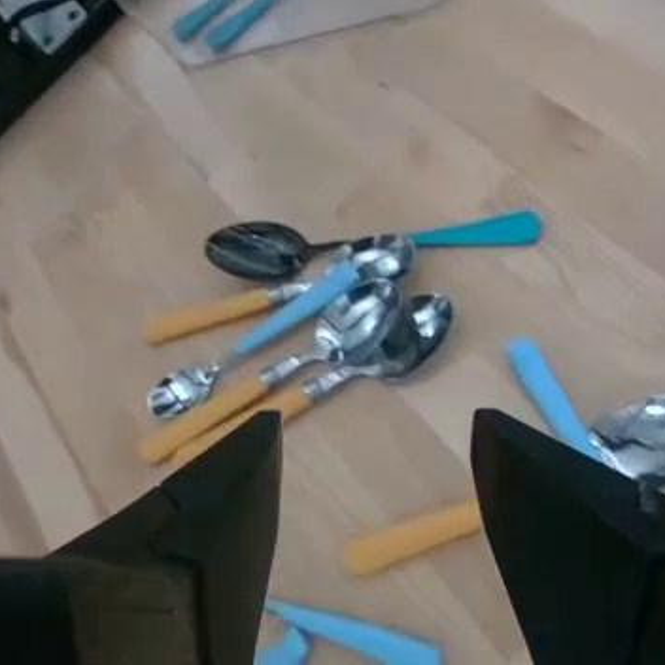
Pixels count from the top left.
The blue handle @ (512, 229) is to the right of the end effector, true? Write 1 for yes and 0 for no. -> 1
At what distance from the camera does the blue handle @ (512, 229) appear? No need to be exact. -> The depth is 35cm.
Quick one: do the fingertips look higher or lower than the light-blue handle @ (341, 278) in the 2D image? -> The fingertips are lower in the 2D image.
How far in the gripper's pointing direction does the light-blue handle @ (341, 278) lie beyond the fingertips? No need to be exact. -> The light-blue handle @ (341, 278) is 25cm ahead.
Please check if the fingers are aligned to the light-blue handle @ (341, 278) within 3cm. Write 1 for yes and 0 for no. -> 0
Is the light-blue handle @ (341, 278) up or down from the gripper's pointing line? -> Move down.
